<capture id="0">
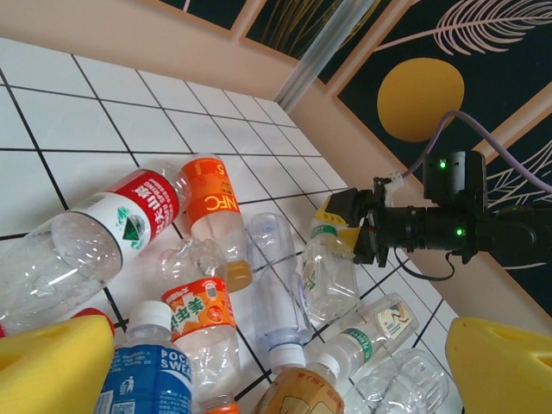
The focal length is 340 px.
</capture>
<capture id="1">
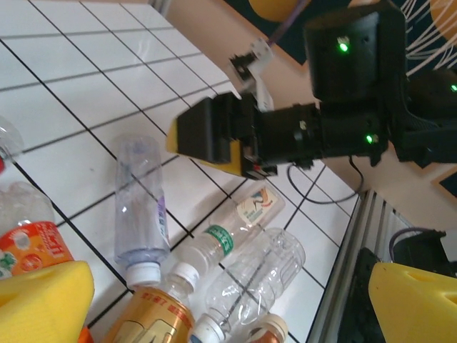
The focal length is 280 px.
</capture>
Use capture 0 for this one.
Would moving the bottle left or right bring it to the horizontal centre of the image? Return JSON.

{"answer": "right"}

